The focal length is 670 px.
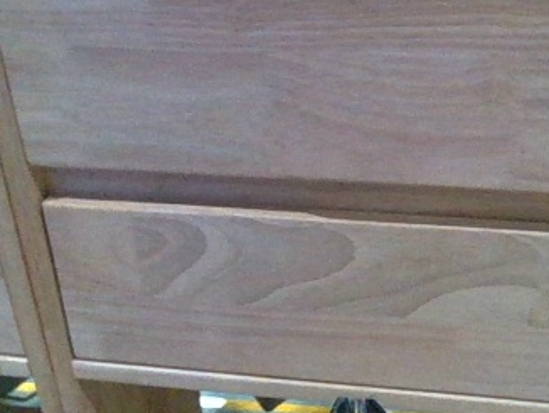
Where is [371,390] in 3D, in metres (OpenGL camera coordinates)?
(0.069, -0.130, -0.464)

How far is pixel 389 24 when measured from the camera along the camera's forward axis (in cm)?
35.3

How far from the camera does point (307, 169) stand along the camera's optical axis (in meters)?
0.40

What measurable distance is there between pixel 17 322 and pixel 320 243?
0.23 metres

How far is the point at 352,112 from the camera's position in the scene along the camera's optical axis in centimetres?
37.9

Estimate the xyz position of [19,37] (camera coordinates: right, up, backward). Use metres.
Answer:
(-0.145, 0.095, -0.397)

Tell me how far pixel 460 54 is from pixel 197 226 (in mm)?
189

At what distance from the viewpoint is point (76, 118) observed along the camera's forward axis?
413 millimetres

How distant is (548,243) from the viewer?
395 millimetres

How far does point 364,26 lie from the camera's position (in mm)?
356

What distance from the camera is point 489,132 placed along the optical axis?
370mm

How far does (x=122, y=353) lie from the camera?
1.624 feet

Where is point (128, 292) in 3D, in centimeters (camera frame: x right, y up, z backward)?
(-10.1, -6.0, -46.8)

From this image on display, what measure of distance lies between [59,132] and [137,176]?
5.3 centimetres

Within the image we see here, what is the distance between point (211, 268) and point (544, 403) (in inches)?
9.72

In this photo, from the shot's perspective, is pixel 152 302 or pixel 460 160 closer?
pixel 460 160

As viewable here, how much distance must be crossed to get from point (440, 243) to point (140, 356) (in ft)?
0.77

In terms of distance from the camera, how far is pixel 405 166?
15.30 inches

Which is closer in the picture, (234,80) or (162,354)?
(234,80)

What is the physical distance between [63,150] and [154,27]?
102mm

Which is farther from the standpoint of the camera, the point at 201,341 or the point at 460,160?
the point at 201,341
